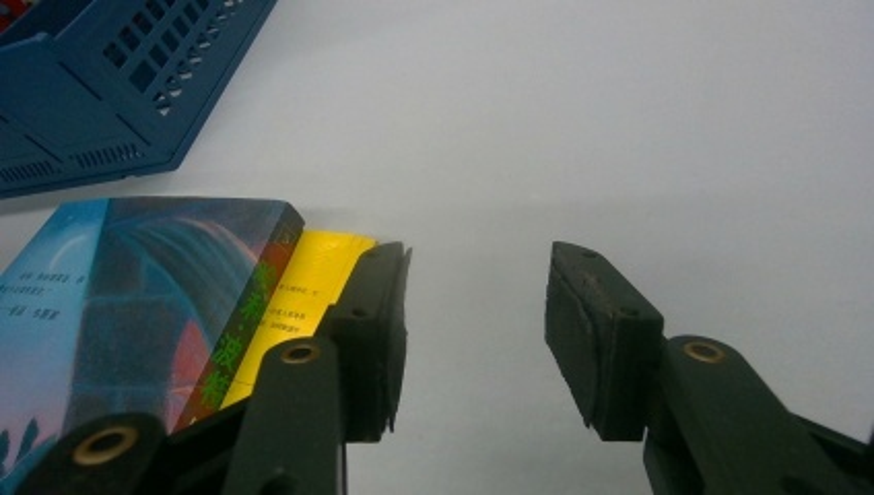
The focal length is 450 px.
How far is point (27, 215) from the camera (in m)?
0.326
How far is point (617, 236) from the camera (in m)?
0.176
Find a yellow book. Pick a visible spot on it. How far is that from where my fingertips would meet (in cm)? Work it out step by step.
Where the fingertips would meet: at (471, 282), depth ~ 11.2 cm
Yellow book: at (299, 279), depth ~ 18.8 cm
Ahead = object depth - fingertip depth = 18.8 - 11.2 = 7.6 cm
Right of the fingertips ~ -6.6 cm
Down from the fingertips ~ 0.4 cm
Distance = sqrt(ahead**2 + right**2 + down**2) = sqrt(7.6**2 + (-6.6)**2 + 0.4**2) = 10.1 cm
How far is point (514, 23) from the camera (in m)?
0.280
